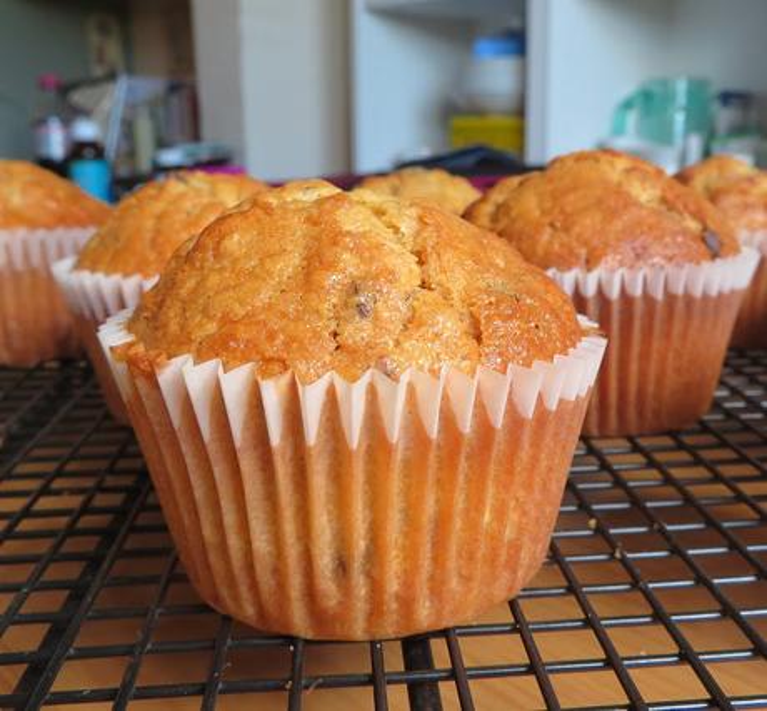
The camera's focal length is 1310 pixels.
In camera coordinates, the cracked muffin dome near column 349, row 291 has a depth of 19 cm.
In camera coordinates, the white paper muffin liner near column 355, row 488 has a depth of 18 cm.
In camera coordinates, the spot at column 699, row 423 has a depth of 27 cm.
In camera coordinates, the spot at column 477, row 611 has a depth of 19 cm.
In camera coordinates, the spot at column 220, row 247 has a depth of 20 cm.
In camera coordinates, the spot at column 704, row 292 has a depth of 26 cm.
